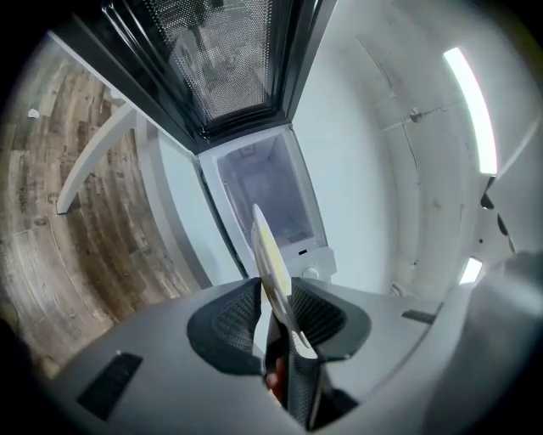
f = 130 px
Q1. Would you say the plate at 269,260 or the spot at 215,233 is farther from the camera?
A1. the spot at 215,233

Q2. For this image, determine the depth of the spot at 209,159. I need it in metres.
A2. 0.264 metres

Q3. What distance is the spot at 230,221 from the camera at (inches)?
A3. 11.7 inches

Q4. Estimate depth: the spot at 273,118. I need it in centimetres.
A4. 22.7 centimetres

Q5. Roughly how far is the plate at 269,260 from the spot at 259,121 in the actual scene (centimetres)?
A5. 26.1 centimetres

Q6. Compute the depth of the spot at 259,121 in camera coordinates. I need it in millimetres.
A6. 225 millimetres

